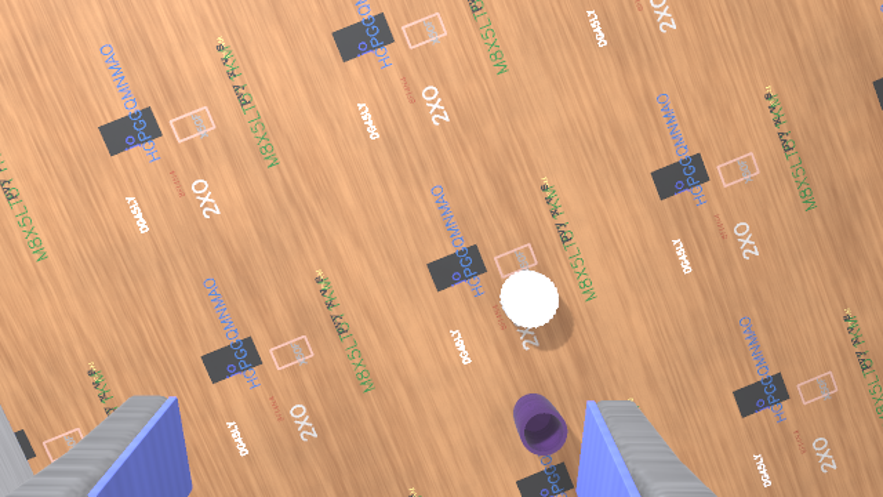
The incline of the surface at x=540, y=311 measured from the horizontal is 0°.
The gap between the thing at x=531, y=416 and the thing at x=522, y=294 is 53 millimetres.
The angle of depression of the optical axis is 86°.
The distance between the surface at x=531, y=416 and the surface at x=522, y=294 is 85 millimetres.
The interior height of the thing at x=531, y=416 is 32 millimetres.
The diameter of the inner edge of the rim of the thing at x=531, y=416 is 27 millimetres.
